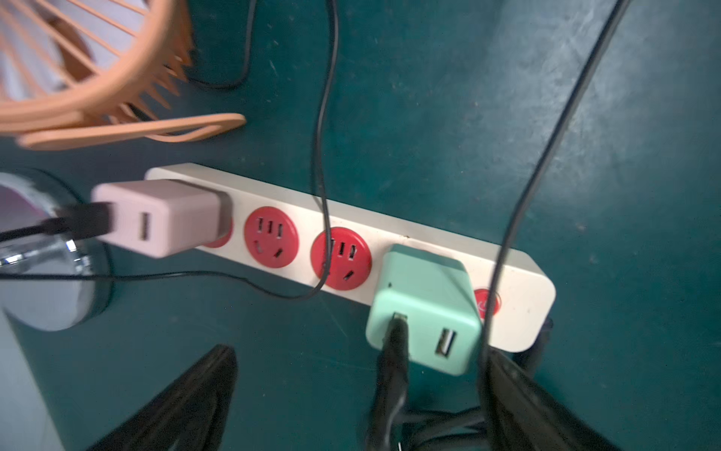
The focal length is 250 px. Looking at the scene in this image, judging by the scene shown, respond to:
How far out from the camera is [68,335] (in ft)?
0.881

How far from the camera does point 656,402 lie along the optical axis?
154 millimetres

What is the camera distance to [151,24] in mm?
101

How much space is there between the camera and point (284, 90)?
0.156 metres

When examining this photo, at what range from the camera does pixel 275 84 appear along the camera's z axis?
15.7 centimetres

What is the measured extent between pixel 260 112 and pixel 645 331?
0.261 metres

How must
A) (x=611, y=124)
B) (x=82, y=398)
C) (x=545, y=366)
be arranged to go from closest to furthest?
(x=611, y=124) < (x=545, y=366) < (x=82, y=398)

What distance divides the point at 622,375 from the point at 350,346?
0.563 ft

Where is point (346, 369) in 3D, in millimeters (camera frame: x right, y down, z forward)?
(-9, 111, 200)

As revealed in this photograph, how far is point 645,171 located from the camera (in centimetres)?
12.8

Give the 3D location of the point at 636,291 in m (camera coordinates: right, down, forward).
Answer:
(0.157, 0.038, 0.142)

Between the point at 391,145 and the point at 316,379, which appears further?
the point at 316,379

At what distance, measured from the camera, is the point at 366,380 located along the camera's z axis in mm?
199

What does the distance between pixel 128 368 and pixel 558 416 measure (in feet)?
1.186

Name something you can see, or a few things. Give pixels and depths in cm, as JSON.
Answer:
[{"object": "mint adapter", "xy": [426, 305], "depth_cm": 9.6}, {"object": "green bench", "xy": [448, 97], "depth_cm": 13.8}, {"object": "pink adapter", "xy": [164, 216], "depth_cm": 11.0}, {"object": "cream power strip", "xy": [414, 236], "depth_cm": 13.4}]

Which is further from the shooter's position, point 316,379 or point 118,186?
point 316,379

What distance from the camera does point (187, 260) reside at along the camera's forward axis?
0.683 feet

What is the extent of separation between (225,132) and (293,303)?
125 mm
